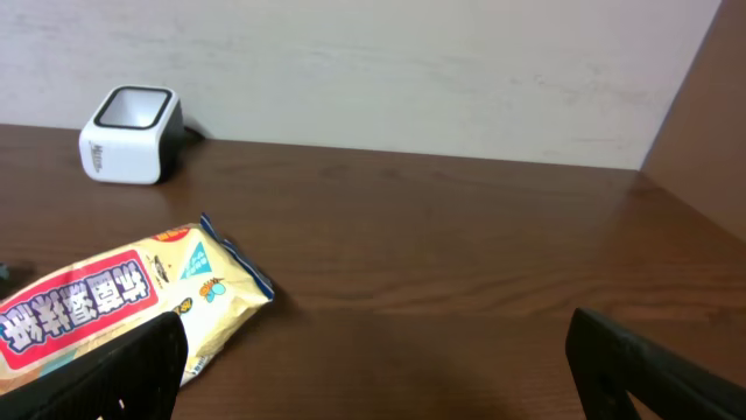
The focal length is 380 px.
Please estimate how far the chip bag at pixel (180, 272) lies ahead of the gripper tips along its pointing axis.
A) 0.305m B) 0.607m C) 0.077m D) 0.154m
D
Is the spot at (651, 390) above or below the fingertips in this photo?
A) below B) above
A
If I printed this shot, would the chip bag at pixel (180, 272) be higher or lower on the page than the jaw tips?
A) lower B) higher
B
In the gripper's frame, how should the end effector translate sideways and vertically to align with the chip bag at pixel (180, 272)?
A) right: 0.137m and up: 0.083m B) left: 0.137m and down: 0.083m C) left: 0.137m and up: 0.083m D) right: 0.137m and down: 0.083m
B
